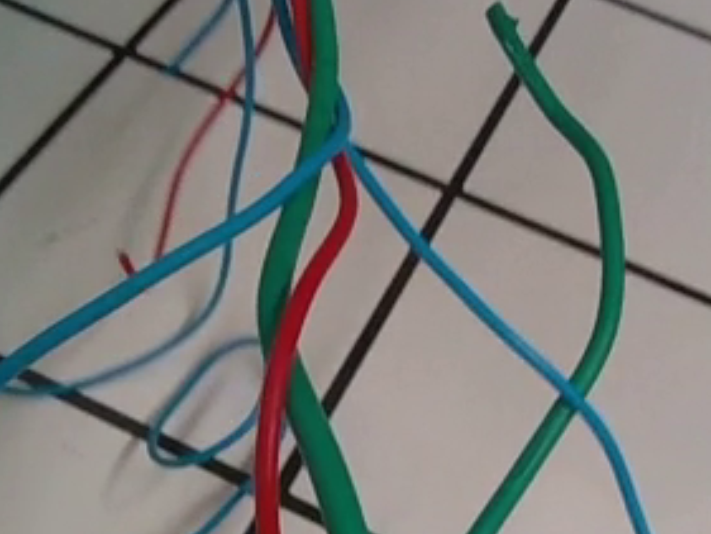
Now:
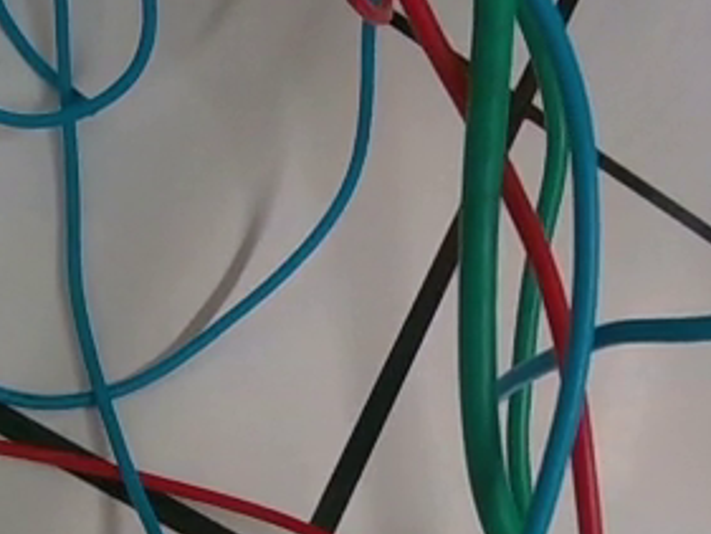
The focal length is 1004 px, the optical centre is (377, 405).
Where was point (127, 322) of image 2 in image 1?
[170, 352]
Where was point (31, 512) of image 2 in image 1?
[109, 460]
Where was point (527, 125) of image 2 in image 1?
[456, 203]
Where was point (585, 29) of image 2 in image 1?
[508, 133]
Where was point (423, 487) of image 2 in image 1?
[365, 438]
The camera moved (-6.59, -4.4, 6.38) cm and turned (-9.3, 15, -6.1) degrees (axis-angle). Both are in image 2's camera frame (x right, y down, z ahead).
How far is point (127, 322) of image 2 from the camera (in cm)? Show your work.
In image 1: (170, 352)
Lens distortion: small
Without the rotation = (170, 352) rotated by (9.3, -15, 6.1) degrees = (-119, 132)
Disparity in x = -119 - 127 = -246 px
Pixels from centre = -119 - 377 = -496 px
Depth = (focal length · move right - pixels from centre · move ahead) / disparity = (1004 · (-6.59) - (-496) · 6.38) / (-246) = (-6616.36 - (-3164.48)) / (-246) = -3451.88 / (-246) = 14.0 cm
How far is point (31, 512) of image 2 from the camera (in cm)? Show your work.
In image 1: (109, 460)
Lens distortion: small
Without the rotation = (109, 460) rotated by (9.3, -15, 6.1) degrees = (-200, 245)
Disparity in y = 245 - 512 = -267 px
Pixels from centre = 245 - 405 = -160 px
Depth = (focal length · move down - pixels from centre · move ahead) / disparity = (1004 · (-4.4) - (-160) · 6.38) / (-267) = (-4417.6 - (-1020.8)) / (-267) = -3396.8 / (-267) = 12.7 cm
